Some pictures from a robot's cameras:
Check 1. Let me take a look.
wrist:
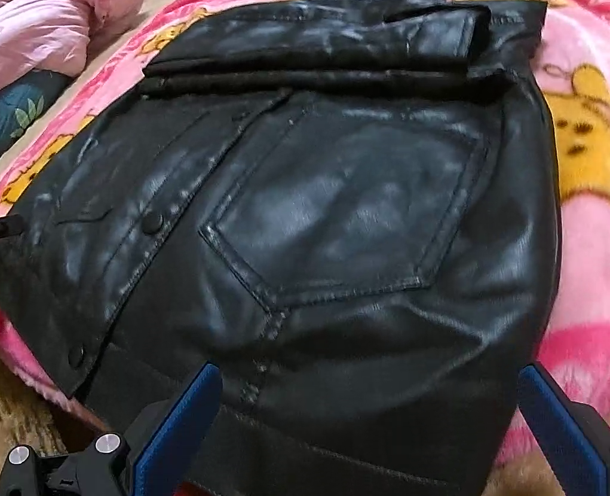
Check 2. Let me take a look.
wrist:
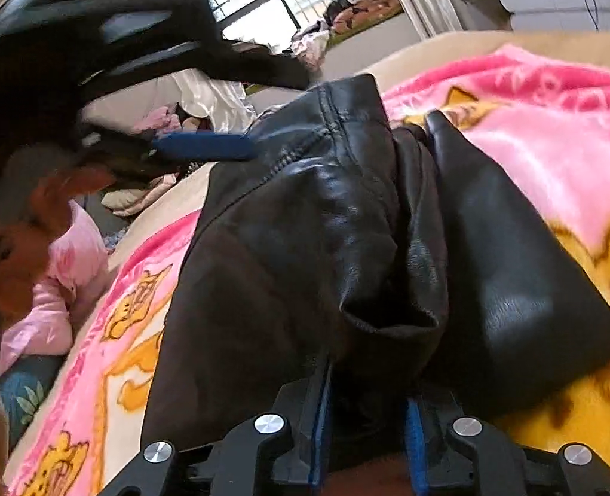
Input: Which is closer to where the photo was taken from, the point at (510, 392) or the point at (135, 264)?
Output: The point at (510, 392).
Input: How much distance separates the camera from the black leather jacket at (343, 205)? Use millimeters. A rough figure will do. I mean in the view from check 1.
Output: About 188 mm.
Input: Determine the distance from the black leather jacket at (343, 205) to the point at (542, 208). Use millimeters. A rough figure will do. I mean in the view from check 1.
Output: About 99 mm.
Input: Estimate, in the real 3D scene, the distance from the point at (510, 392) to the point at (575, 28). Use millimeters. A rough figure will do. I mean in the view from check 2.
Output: About 1790 mm.
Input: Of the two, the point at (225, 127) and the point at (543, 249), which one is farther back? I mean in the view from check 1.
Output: The point at (225, 127).
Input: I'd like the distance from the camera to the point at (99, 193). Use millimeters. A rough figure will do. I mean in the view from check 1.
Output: About 267 mm.
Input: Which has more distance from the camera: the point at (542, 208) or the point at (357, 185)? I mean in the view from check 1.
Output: The point at (357, 185).
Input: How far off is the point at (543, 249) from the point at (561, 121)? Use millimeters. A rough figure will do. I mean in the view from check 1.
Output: About 151 mm.
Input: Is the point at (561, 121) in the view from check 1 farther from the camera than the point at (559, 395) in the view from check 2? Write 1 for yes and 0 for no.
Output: 1
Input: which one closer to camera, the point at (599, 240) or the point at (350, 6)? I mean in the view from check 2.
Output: The point at (599, 240).
